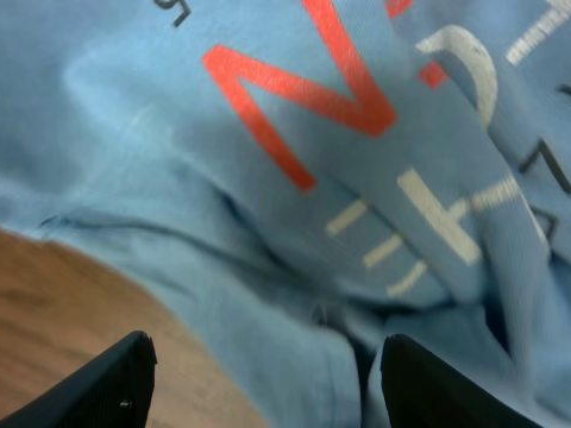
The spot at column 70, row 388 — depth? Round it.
6 cm

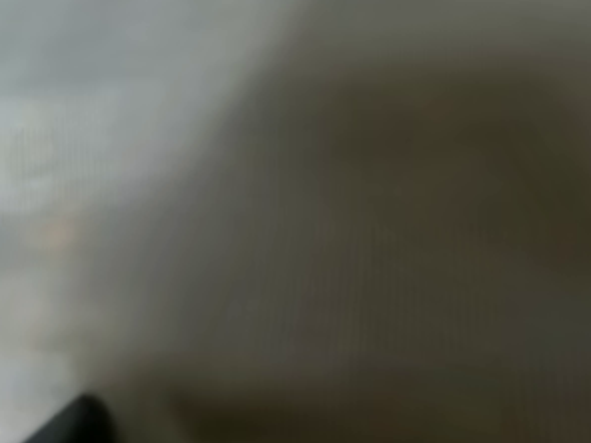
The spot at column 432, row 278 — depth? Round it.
9 cm

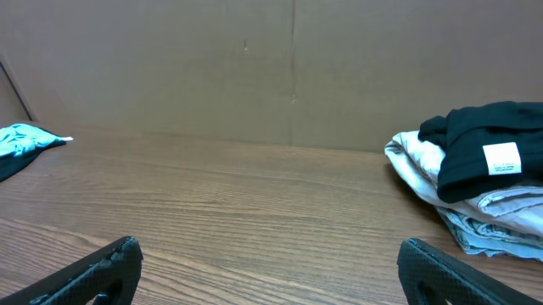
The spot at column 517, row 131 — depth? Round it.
31 cm

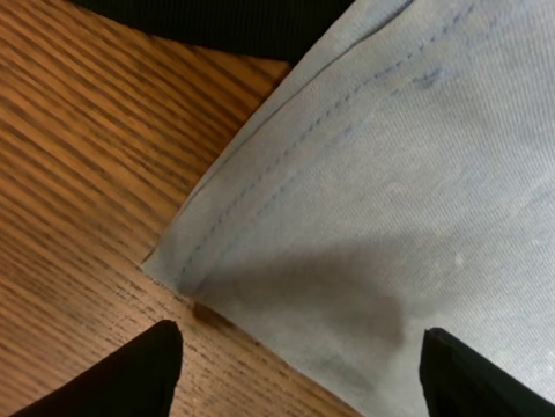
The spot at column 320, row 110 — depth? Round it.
9 cm

